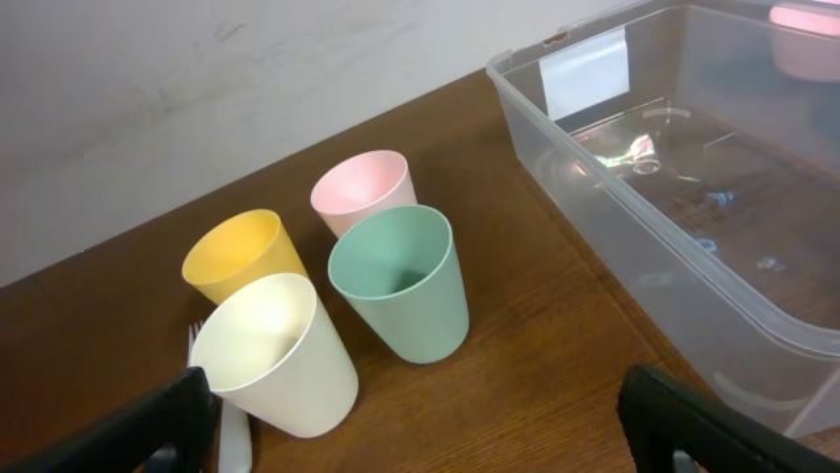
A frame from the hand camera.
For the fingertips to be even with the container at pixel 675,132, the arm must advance 30.5 centimeters.
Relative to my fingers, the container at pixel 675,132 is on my right.
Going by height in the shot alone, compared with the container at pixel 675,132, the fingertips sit lower.
